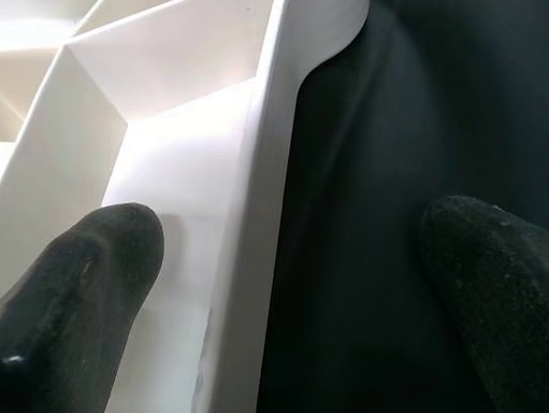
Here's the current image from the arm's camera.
Does the camera see the spot at (526,375) from a shorter distance than the spot at (413,124)? Yes or no?
yes
What's the range from the camera to the spot at (174,323)?
0.103 m
I want to know how far the spot at (338,18) is from the camera.
0.122 m
what is distance of the spot at (205,257) to the camera
0.110 m
From where this photo was taken, how far away is the spot at (379,227)?
0.109 m
